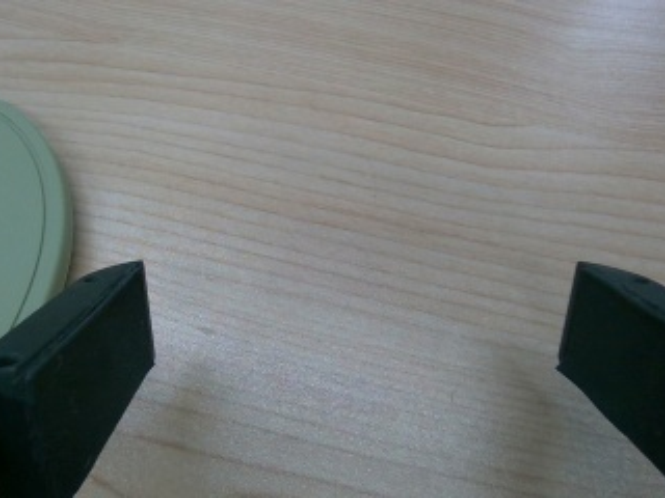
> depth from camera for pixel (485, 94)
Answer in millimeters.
Maybe 158 millimeters.
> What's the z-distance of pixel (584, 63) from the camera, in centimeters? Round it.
It's 17 centimeters away.
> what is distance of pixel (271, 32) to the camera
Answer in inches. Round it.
It's 7 inches away.
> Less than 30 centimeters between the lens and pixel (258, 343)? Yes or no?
Yes
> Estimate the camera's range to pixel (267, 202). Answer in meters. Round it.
Approximately 0.13 meters.
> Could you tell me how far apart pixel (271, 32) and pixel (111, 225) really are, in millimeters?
About 99 millimeters, straight-line.
